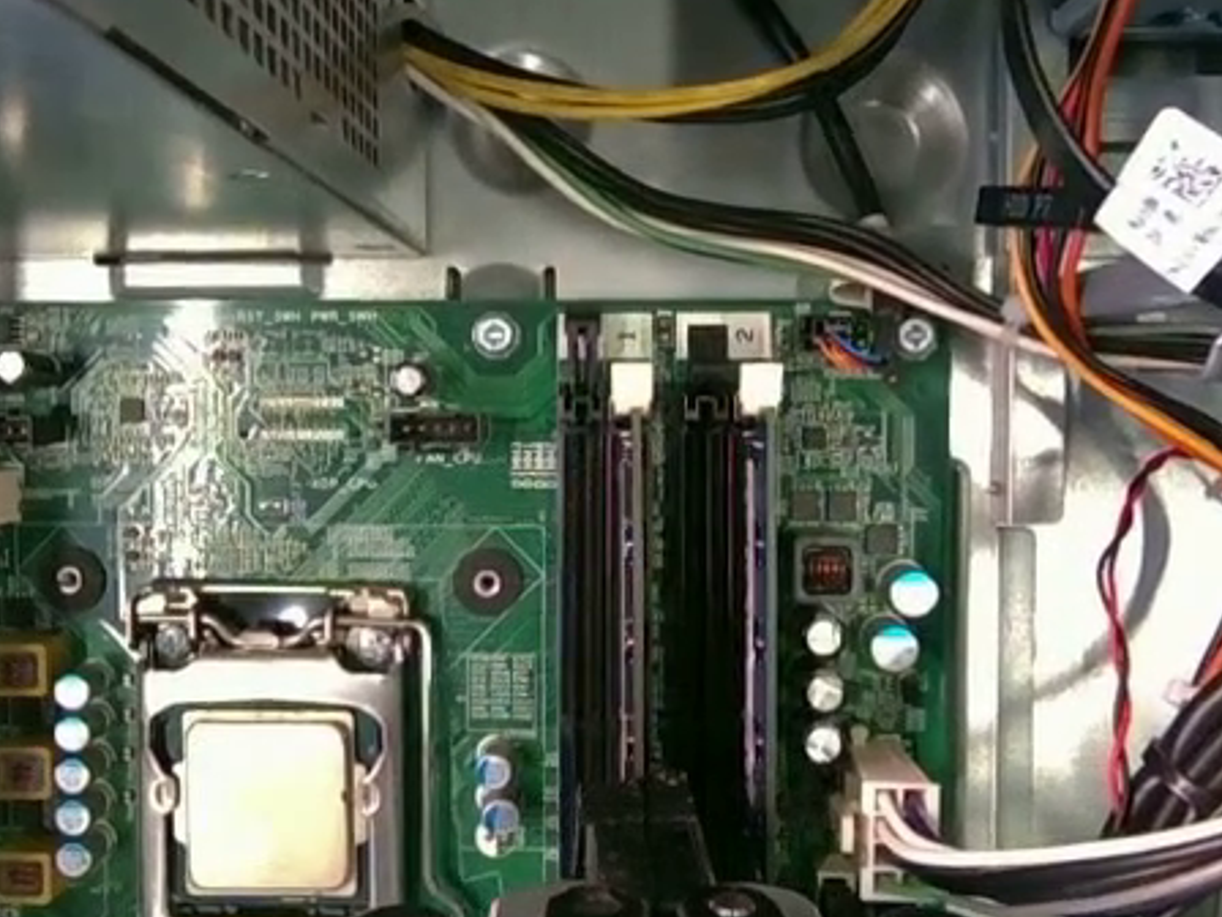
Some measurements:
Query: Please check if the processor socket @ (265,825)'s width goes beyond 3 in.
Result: Nope
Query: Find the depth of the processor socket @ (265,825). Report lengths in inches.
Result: Roughly 7.3 in
